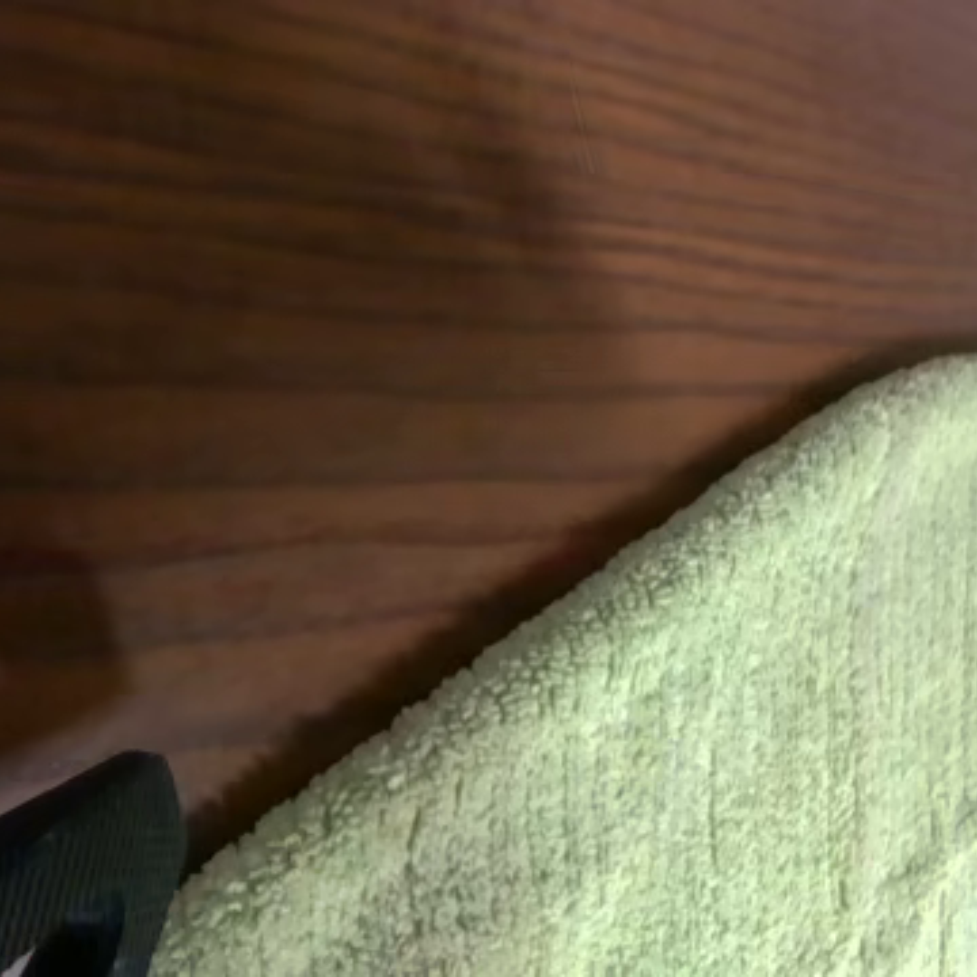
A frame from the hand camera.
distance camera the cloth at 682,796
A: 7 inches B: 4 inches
A
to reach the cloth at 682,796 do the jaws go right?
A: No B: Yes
B
